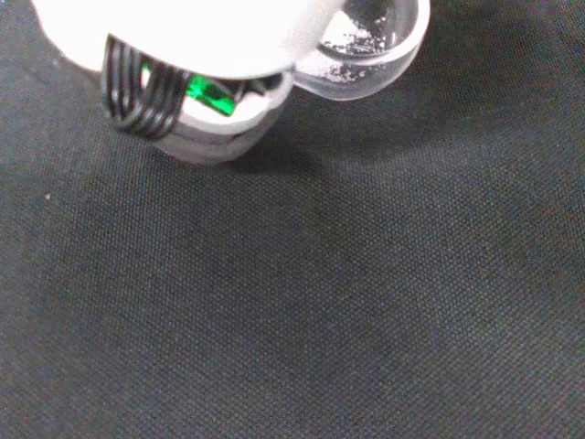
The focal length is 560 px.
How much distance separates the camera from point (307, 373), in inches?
About 3.9 in.
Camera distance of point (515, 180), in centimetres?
I'd say 11.7 cm.
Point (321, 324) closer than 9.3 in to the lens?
Yes
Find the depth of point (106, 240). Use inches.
I'd say 4.5 in.
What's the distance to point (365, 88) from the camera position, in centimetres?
Somewhere near 13.0 cm.
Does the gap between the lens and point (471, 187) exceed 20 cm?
No
